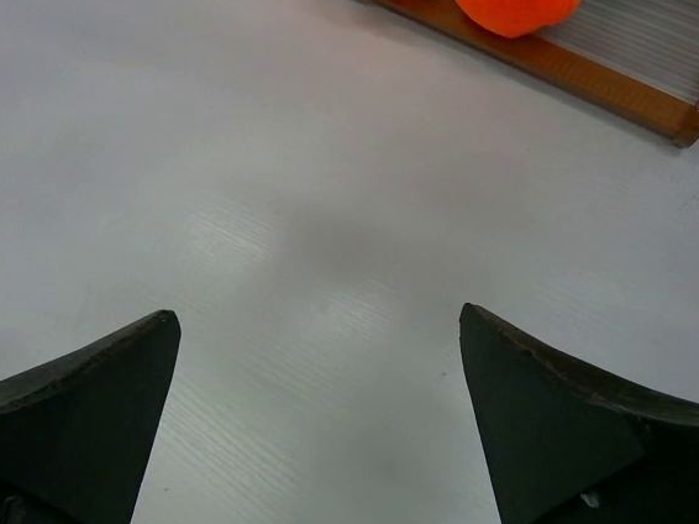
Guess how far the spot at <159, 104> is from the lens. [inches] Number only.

16.3

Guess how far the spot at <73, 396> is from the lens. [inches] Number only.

3.5

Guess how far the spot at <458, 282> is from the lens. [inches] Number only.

12.9

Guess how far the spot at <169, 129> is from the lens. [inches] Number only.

16.0

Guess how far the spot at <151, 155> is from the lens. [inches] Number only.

15.9

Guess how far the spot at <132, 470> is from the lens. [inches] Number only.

4.5

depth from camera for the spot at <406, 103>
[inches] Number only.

14.6

